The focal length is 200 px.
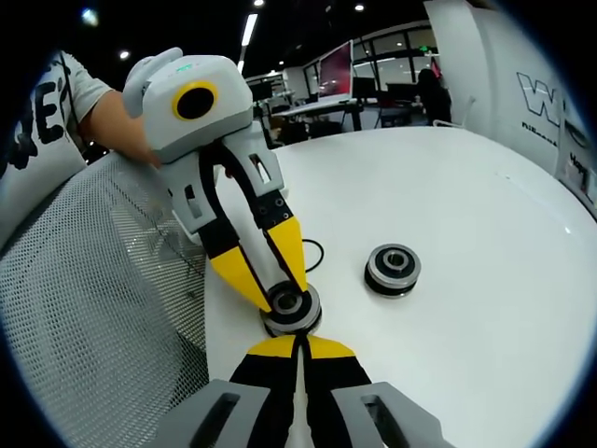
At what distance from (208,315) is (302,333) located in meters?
0.086

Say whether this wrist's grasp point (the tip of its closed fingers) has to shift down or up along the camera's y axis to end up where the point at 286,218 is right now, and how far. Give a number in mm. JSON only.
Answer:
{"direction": "up", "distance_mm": 73}

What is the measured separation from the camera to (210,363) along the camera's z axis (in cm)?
11.2

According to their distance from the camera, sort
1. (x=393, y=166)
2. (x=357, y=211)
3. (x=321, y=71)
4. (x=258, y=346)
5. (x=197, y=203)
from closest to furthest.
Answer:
(x=258, y=346) < (x=197, y=203) < (x=357, y=211) < (x=393, y=166) < (x=321, y=71)

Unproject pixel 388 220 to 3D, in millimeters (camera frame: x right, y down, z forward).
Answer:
(94, -17, 196)

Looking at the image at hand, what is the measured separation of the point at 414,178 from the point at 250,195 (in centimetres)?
25.8

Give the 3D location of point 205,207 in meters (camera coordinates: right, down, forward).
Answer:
(-0.060, -0.018, 0.114)

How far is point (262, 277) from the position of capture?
169 millimetres

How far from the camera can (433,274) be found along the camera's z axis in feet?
0.440

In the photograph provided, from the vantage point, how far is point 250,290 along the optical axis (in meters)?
0.113

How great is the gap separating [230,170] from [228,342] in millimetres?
130

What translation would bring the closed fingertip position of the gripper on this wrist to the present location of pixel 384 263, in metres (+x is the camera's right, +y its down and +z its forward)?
(0.055, -0.043, 0.005)

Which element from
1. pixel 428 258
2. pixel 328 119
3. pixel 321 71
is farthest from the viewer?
pixel 328 119

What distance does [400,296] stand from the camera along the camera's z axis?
12.5cm

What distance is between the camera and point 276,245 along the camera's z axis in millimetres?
120

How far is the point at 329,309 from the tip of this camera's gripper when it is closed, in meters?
0.021

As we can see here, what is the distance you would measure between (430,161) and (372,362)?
1.229ft

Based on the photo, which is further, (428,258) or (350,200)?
(350,200)

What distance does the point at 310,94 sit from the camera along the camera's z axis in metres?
3.548

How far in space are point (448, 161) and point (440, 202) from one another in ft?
0.662

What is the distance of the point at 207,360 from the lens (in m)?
0.114

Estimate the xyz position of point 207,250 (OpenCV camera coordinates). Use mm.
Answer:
(-56, 8, 110)

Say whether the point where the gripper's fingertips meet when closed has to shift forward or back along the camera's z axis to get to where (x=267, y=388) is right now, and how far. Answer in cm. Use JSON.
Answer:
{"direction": "back", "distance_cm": 7.0}

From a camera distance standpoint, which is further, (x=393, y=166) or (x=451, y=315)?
(x=393, y=166)

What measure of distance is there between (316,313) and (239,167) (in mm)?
110

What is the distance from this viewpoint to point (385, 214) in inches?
8.08

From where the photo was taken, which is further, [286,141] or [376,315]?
[286,141]
